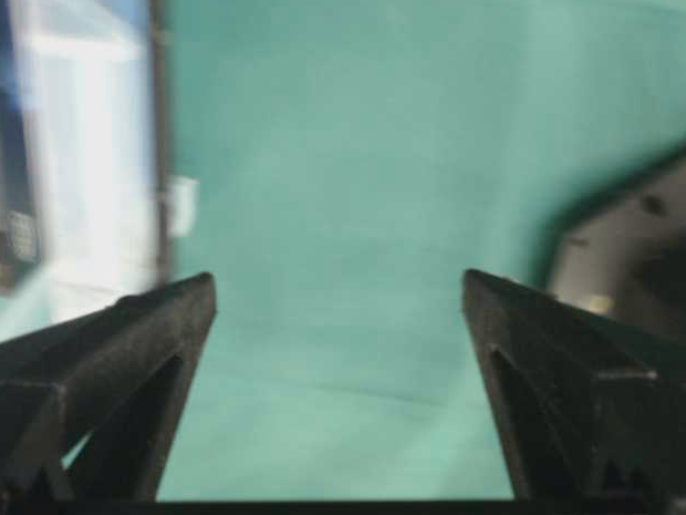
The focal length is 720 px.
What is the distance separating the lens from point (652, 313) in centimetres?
35.1

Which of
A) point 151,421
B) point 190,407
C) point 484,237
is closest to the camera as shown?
point 151,421

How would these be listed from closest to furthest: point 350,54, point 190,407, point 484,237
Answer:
point 350,54
point 484,237
point 190,407

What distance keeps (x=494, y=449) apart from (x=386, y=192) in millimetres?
182

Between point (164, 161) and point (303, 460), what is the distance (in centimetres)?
25.2

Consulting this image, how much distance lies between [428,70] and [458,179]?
0.058m

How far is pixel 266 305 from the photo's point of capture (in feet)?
1.343

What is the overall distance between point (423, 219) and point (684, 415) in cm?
30.1

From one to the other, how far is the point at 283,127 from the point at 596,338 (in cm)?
27.8

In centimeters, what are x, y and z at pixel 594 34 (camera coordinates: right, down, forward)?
(11.8, -10.5, 34.0)

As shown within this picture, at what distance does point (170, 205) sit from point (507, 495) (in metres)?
0.302

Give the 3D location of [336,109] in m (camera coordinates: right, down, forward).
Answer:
(-0.003, -0.074, 0.359)

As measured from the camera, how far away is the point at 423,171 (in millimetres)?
371

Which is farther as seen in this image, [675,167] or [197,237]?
[197,237]

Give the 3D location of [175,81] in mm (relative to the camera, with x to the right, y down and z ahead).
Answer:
(-83, -87, 356)

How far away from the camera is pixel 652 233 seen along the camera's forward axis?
14.25 inches

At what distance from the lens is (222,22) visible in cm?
34.3

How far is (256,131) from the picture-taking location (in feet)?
1.199

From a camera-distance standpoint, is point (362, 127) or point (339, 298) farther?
point (339, 298)

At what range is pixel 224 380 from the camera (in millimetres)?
433

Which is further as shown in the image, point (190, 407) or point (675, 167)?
point (190, 407)

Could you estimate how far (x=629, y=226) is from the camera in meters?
0.360

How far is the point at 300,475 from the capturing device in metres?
0.463
